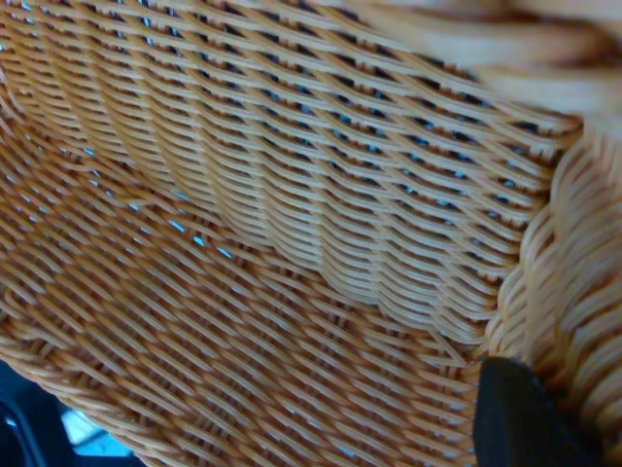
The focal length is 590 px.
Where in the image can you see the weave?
(273,224)

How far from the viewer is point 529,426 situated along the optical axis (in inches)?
3.78

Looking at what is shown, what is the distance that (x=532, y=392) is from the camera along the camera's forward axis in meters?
0.11

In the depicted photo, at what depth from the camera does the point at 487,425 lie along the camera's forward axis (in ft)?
0.37
